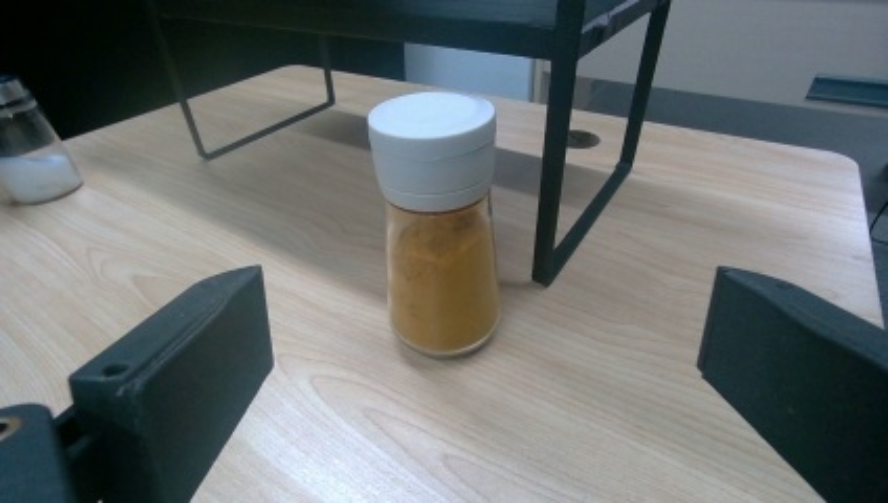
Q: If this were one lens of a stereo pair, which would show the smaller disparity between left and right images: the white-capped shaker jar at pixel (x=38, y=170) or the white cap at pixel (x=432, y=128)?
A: the white-capped shaker jar
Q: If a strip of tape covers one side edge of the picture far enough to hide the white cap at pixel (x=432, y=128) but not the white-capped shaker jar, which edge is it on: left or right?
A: right
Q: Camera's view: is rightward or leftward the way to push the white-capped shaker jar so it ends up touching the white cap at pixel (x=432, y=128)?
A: rightward
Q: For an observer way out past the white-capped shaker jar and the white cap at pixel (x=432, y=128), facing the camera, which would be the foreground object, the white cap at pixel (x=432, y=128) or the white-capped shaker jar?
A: the white-capped shaker jar
